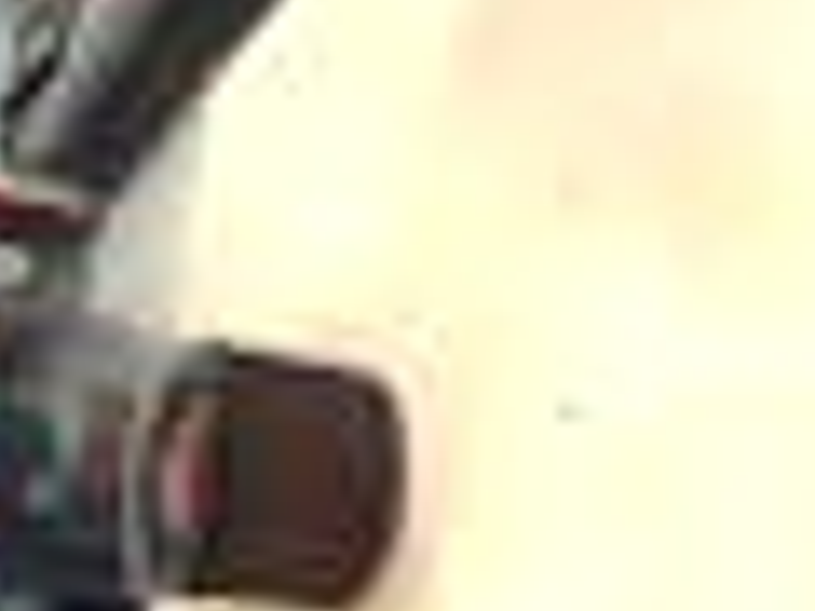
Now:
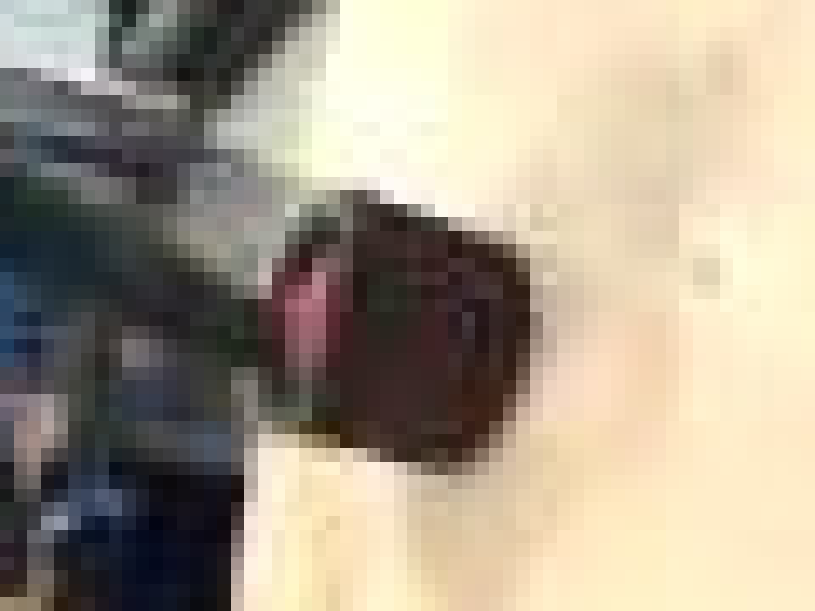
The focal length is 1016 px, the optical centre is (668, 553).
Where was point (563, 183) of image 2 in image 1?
[438, 304]
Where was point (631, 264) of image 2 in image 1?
[509, 390]
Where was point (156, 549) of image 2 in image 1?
out of view
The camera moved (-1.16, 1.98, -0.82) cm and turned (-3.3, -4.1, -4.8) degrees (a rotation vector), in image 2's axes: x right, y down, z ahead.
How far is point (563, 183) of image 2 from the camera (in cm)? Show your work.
Same point in image 1: (438, 304)
Lens distortion: too large to triangulate
Depth: about 45.8 cm
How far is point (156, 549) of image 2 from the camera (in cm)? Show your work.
Same point in image 1: out of view, so can't triangulate
Depth: about 219.0 cm
